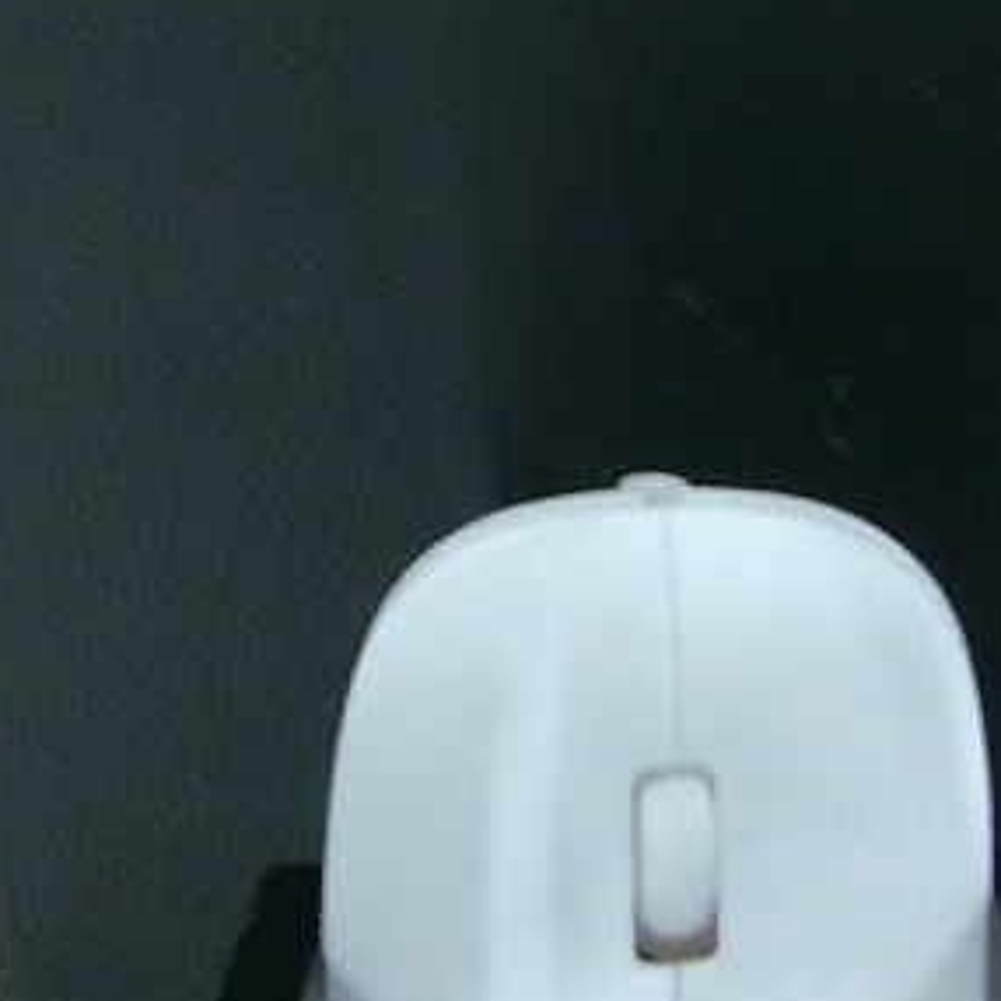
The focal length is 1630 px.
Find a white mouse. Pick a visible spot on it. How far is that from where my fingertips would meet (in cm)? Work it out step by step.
Where the fingertips would meet: at (644, 939), depth ≈ 16.0 cm
White mouse: at (663, 841), depth ≈ 14.2 cm
Ahead = object depth - fingertip depth = 14.2 - 16.0 = -1.8 cm
Right of the fingertips ≈ 0.0 cm
Down from the fingertips ≈ -1.5 cm
Distance = √(ahead² + right² + down²) = √((-1.8)² + 0.0² + (-1.5)²) = 2.3 cm
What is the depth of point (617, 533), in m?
0.142
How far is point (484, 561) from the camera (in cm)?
14.2
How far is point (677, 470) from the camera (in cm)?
18.3
